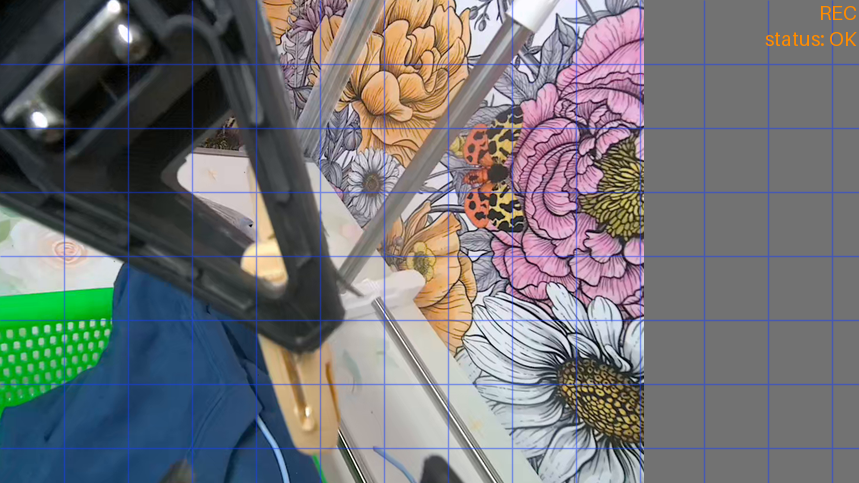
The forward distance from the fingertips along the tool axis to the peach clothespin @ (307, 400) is 1.3 cm.
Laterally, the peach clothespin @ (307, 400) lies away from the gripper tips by 0.1 cm left.
